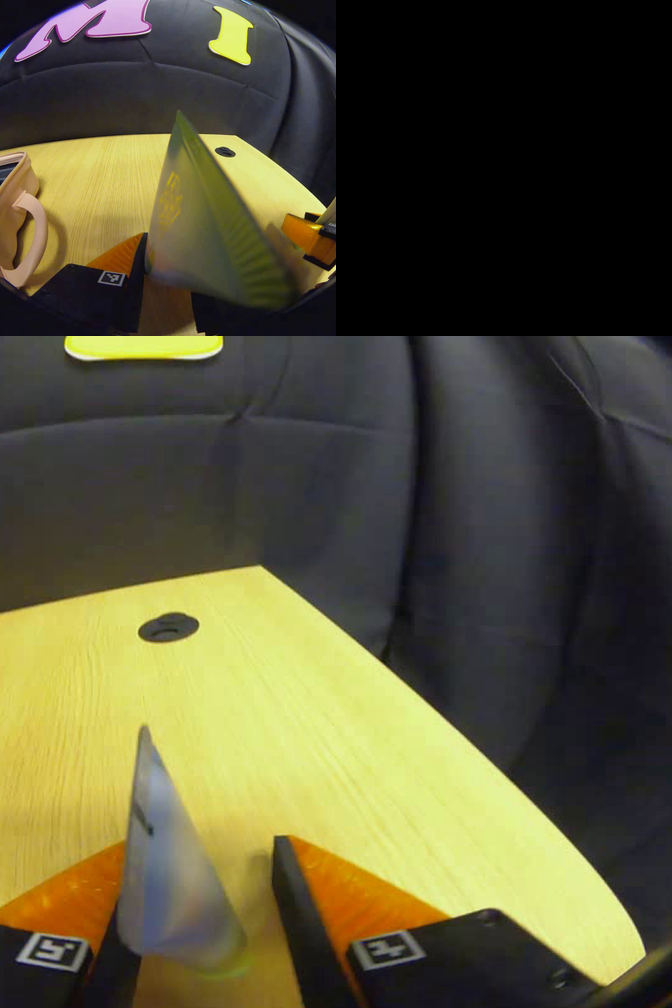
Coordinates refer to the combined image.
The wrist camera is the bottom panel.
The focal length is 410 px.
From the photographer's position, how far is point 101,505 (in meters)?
0.33

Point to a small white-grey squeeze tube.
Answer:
(170, 869)

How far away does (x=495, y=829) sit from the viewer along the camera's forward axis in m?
0.17

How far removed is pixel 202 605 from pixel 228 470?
0.589ft

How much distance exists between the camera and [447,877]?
0.15 meters

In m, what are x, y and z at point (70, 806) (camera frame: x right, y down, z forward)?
(-0.125, 0.079, 0.155)

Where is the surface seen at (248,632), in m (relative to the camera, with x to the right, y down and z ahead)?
(-0.073, -0.038, 0.331)

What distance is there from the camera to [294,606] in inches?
15.09

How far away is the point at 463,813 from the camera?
182 mm

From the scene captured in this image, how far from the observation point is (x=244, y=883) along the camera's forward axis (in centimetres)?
13.9

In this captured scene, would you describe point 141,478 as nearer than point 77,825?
No

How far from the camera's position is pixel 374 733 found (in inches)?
9.06

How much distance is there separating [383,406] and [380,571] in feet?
0.88

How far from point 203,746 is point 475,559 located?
1.518 feet

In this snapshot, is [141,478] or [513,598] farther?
[513,598]

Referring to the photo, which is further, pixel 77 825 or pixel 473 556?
pixel 473 556

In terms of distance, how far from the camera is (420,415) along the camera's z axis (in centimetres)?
45.3

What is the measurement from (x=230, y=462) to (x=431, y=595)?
34.6cm
